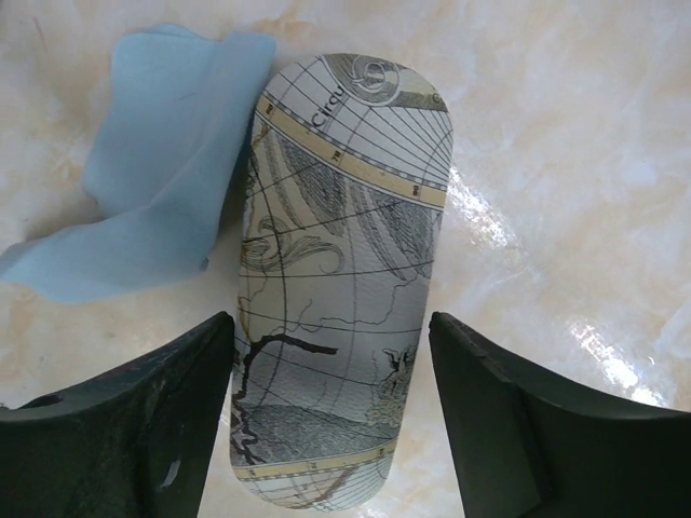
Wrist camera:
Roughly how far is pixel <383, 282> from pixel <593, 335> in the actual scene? 11.0 cm.
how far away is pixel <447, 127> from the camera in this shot 12.3 cm.
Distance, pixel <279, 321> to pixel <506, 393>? 6.6 cm.
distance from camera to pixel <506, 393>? 8.4 cm.
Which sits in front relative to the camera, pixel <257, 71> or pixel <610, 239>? Pixel <257, 71>.
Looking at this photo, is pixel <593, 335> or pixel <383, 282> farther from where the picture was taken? Pixel <593, 335>.
